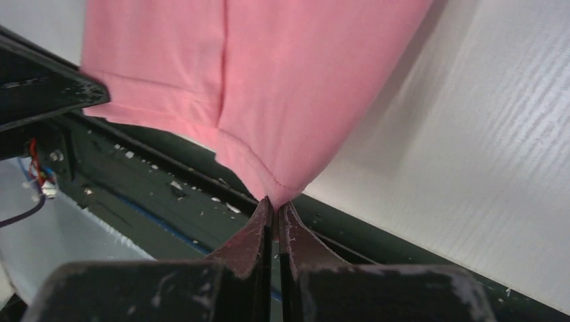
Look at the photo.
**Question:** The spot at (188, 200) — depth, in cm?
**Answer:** 25.7

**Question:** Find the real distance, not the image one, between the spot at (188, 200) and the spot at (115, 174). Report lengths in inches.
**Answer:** 4.1

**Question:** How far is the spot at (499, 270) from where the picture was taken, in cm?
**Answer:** 15.1

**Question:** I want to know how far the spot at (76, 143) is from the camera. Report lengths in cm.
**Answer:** 32.0

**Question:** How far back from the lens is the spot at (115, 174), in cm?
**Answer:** 30.1

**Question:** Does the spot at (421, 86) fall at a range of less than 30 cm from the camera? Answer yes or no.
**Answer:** Yes.

